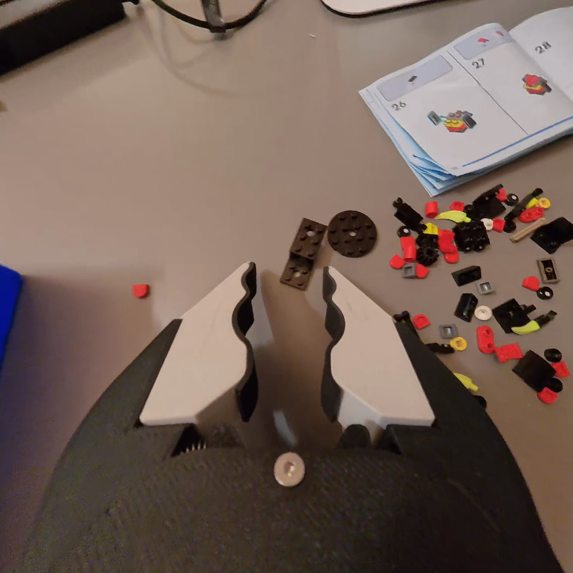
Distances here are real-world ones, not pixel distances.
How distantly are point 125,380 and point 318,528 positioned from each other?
0.198 ft

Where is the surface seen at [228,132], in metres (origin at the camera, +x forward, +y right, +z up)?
(0.192, -0.042, 0.112)

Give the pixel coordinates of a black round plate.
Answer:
(352, 233)

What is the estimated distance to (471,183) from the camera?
0.178m

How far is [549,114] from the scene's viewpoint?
172 mm

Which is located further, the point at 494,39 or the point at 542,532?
the point at 494,39

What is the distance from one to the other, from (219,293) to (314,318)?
0.064 metres

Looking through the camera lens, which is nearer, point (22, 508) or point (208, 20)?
point (22, 508)

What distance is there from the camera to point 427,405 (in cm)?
6.4

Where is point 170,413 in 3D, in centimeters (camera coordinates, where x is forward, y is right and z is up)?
(6.4, -2.9, -3.2)

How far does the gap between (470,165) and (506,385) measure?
0.136 m

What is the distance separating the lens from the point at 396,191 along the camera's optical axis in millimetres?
177

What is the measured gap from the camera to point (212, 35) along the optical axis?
219mm

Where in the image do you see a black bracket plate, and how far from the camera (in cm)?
(302,253), 15.2 cm

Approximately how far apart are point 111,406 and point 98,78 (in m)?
0.256

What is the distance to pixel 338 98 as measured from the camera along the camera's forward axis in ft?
0.656

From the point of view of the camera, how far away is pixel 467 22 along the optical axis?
22.1 cm

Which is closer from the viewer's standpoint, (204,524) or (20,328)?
(204,524)

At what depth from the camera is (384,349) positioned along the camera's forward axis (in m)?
0.081
